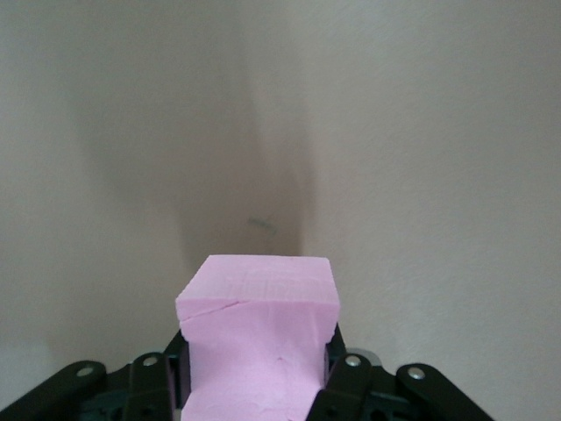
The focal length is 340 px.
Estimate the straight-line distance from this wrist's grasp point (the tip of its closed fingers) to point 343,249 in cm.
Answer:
8.6

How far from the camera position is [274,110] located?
0.210m

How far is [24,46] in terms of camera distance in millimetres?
215

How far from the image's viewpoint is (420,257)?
0.721 ft

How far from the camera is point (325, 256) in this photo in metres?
0.224

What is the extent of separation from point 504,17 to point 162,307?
0.920ft

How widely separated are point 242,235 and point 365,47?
0.454 feet

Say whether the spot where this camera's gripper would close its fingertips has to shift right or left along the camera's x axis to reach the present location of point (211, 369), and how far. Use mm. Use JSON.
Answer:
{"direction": "left", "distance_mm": 19}

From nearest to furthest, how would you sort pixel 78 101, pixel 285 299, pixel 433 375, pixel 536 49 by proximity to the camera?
1. pixel 433 375
2. pixel 285 299
3. pixel 536 49
4. pixel 78 101

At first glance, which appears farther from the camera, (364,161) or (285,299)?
(364,161)

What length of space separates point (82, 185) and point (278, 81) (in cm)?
14.8

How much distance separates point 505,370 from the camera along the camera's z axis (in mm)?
229

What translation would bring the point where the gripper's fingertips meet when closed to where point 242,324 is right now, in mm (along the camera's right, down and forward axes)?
(-6, -19, -30)

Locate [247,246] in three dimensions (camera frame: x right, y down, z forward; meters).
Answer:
(-0.024, 0.022, 0.227)

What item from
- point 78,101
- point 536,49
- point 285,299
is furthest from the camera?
point 78,101

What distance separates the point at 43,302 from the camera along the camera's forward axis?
0.810 feet

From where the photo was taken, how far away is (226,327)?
13.5 cm

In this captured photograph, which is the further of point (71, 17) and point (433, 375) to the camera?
point (71, 17)

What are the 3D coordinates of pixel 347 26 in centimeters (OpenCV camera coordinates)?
(3.8, -11.0, 19.9)

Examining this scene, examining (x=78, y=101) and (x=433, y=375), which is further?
(x=78, y=101)

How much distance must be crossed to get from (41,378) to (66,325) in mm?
50

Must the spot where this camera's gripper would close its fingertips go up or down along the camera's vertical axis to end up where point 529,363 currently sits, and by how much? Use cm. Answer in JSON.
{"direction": "down", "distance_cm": 3.8}

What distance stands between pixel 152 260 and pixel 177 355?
124 millimetres

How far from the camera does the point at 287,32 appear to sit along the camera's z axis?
20.2 centimetres

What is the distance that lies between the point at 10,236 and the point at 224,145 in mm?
170

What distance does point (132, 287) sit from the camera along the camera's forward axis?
0.239m

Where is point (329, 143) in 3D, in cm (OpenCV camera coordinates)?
(2.9, -4.4, 21.1)
